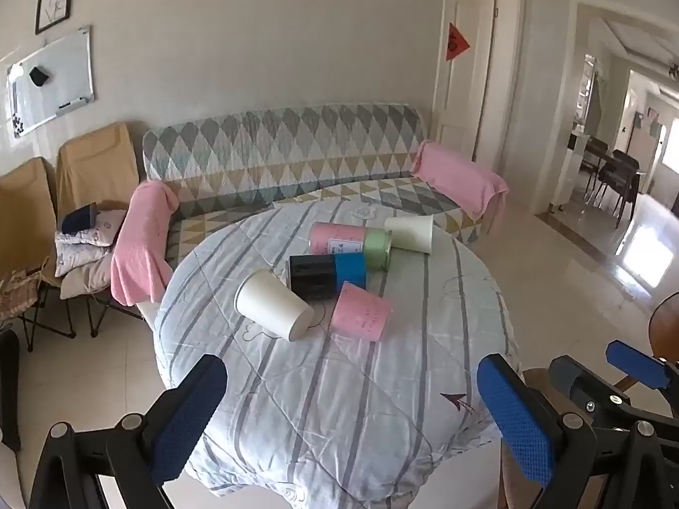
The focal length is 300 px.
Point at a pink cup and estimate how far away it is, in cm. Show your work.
Pixel: (360, 315)
Endpoints: (336, 304), (385, 323)
Size in pixels = sqrt((385 - 336)^2 + (323 - 304)^2) = 53 px
Physical size: about 6.4 cm
Depth = focal length * physical size / size in pixels = 300 * 6.4 / 53 = 36.2 cm
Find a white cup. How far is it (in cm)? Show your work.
Pixel: (264, 299)
Endpoints: (243, 281), (303, 334)
Size in pixels = sqrt((303 - 243)^2 + (334 - 281)^2) = 80 px
Physical size: about 10.2 cm
Depth = focal length * physical size / size in pixels = 300 * 10.2 / 80 = 38.2 cm
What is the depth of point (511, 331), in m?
0.413
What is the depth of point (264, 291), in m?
0.369
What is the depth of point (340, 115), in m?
1.493
